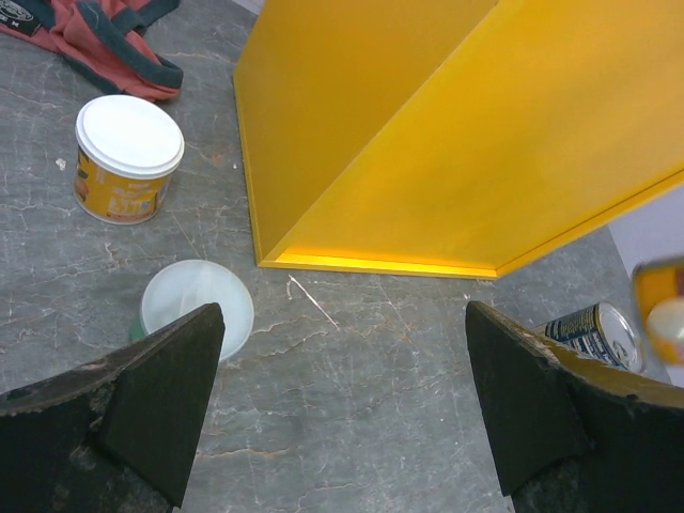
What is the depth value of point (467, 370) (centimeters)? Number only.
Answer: 46.1
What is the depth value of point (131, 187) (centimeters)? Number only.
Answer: 28.3
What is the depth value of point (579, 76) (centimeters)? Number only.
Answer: 24.0
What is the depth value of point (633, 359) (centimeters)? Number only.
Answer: 45.9
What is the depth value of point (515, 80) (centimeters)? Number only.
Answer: 23.2
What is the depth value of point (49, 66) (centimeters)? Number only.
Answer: 34.8
